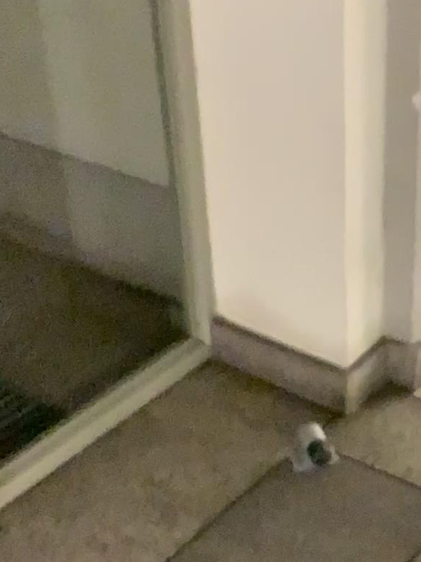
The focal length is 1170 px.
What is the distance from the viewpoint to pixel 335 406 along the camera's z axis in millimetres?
2403

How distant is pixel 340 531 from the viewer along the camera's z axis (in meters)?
2.08

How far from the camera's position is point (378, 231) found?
228 centimetres

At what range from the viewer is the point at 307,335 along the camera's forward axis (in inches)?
93.9

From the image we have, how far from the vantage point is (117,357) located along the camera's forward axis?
8.60ft

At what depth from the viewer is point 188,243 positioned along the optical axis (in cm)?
246

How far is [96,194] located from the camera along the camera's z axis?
2.86m

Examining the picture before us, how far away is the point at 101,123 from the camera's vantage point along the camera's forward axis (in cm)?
273

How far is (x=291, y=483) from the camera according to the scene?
7.27 ft
